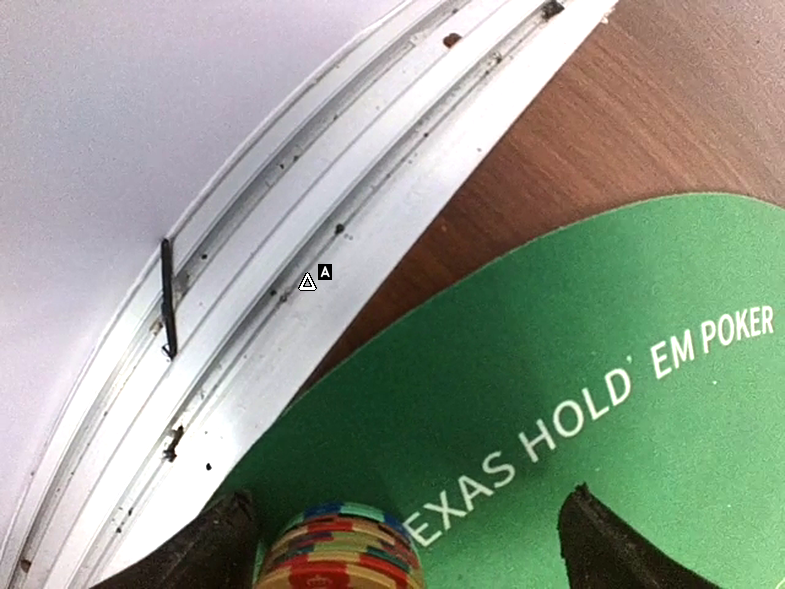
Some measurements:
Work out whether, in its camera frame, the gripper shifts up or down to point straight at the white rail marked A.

Up.

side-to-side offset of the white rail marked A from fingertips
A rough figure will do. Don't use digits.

One inch left.

